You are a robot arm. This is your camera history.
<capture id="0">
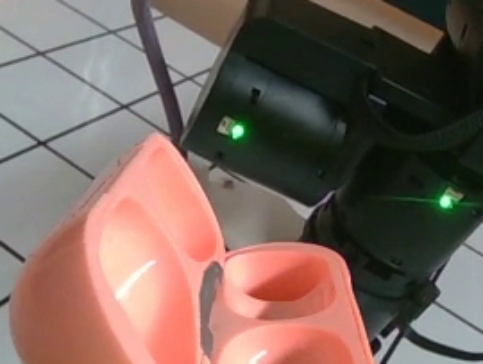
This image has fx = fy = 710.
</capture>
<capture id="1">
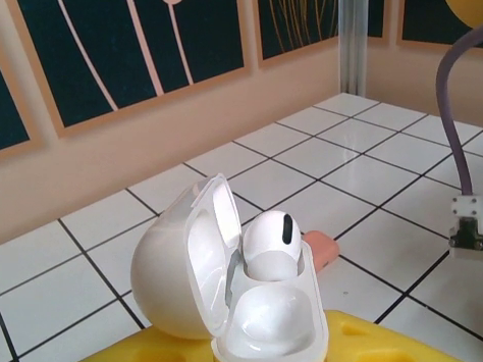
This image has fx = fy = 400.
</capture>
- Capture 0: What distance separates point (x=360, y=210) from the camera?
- The camera is 28.6 centimetres from point (x=360, y=210).
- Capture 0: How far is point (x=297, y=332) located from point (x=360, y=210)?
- My estimate is 20.7 centimetres.
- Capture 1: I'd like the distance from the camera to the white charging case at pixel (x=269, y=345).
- Estimated at 7.2 centimetres.
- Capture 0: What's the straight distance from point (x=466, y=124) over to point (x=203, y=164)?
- They're about 17.0 centimetres apart.
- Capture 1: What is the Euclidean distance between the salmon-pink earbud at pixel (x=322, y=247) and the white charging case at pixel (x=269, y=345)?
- They're about 35.4 centimetres apart.
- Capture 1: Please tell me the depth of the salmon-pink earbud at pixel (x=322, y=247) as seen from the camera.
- It's about 41.5 centimetres away.
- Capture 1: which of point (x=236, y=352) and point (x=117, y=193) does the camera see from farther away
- Point (x=117, y=193) is the farther one.
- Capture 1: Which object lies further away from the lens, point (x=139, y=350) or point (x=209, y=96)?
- Probably point (x=209, y=96).
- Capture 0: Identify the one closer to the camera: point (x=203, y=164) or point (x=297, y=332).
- The closer one is point (x=297, y=332).
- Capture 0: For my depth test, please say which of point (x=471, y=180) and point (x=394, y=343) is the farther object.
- Point (x=394, y=343) is the more distant one.
